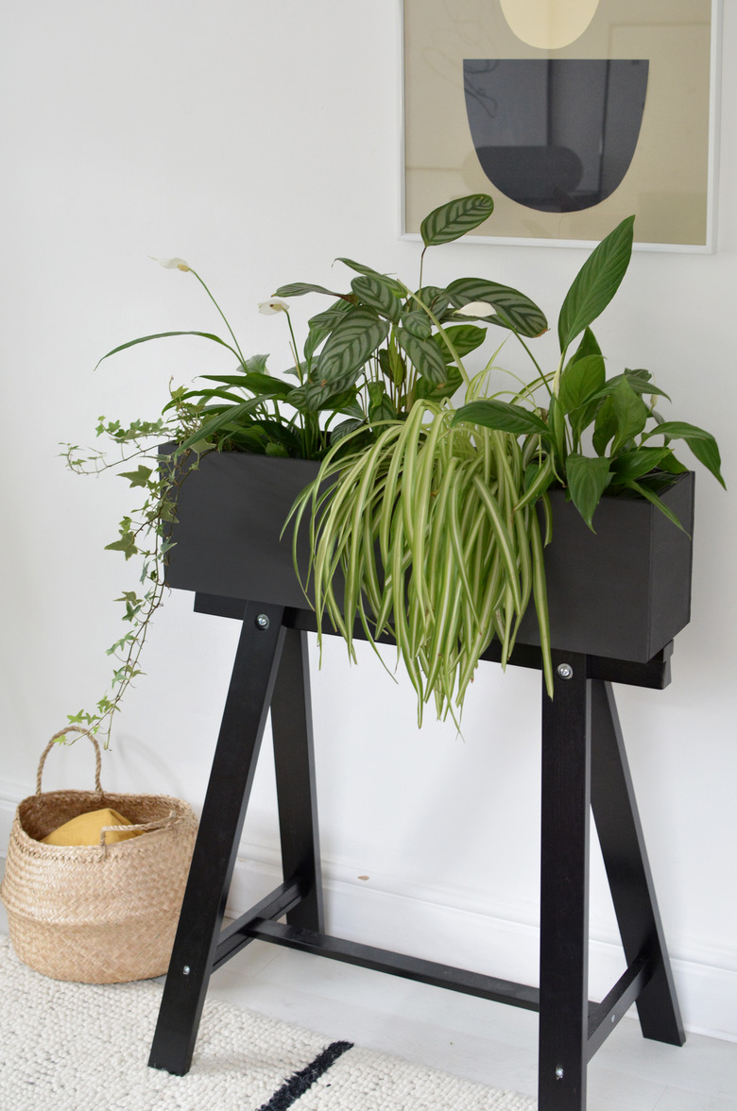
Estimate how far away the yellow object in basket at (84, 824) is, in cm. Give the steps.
Opposite edges: (42, 841), (130, 821)
Actual size ≈ 14.9 cm
Size in pixels = sqrt((130 - 42)^2 + (841 - 821)^2) = 90 px
Focal length ≈ 1080 px
Distance = focal length * actual size / size in pixels = 1080 * 14.9 / 90 = 178.8 cm
